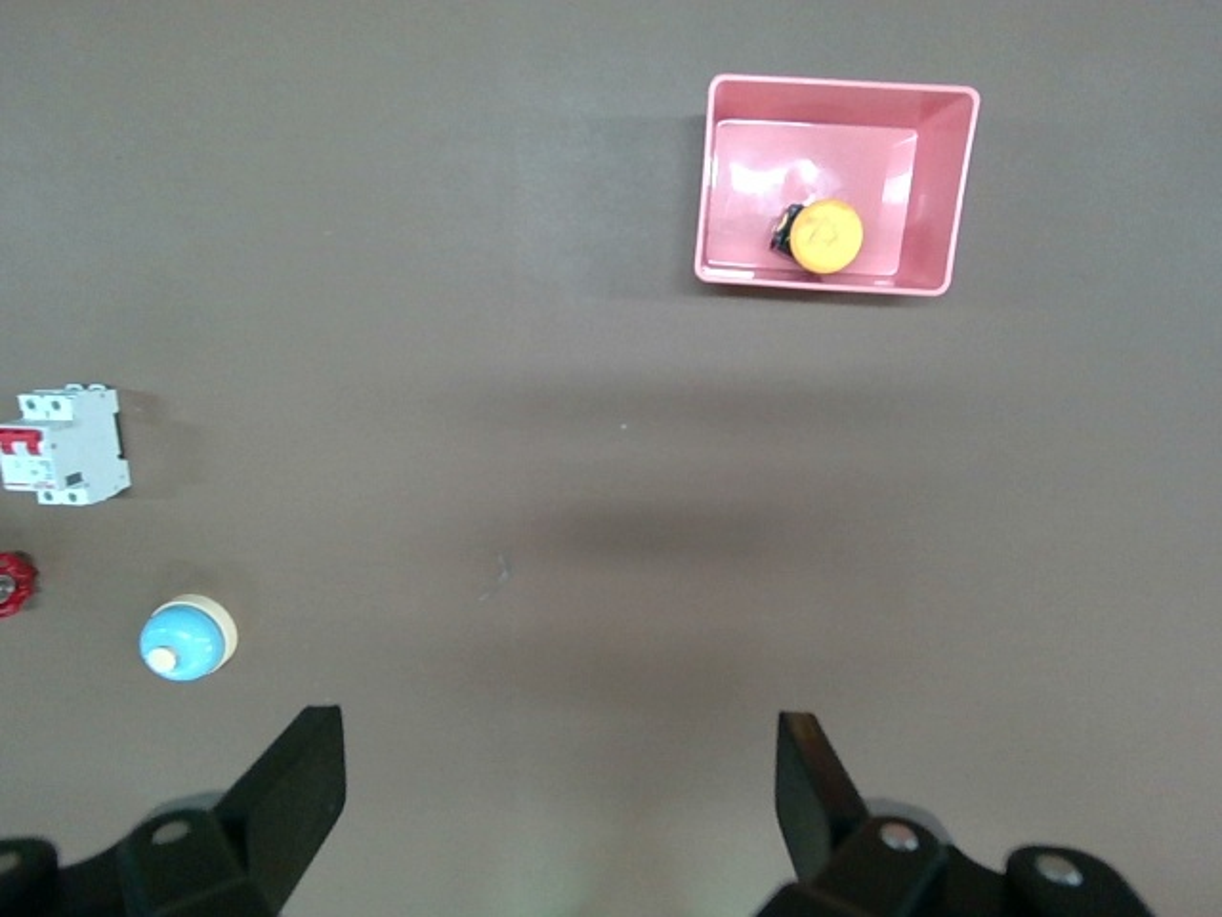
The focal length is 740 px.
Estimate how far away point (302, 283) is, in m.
0.50
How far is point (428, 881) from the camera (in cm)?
63.4
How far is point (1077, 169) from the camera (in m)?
0.46
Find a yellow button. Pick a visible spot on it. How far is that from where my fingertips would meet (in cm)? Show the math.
Where the fingertips would meet: pixel (567, 730), depth ≈ 16.4 cm
Yellow button: pixel (825, 237), depth ≈ 40.2 cm
Forward = object depth − fingertip depth = 40.2 − 16.4 = 23.8 cm
Right of the fingertips ≈ 12.5 cm
Down from the fingertips ≈ -18.2 cm
Total distance = √(forward² + right² + down²) = √(23.8² + 12.5² + (-18.2)²) = 32.5 cm
